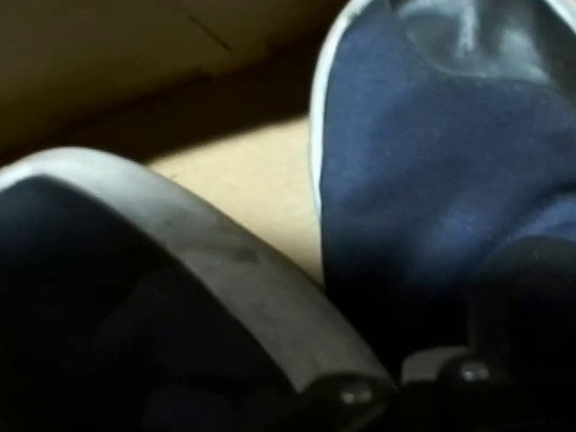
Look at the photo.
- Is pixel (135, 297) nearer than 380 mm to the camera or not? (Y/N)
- Y.
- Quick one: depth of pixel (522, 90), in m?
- About 0.178 m.
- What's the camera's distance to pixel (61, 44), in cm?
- About 20.3 cm.
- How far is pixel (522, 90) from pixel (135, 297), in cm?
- About 10.7 cm.
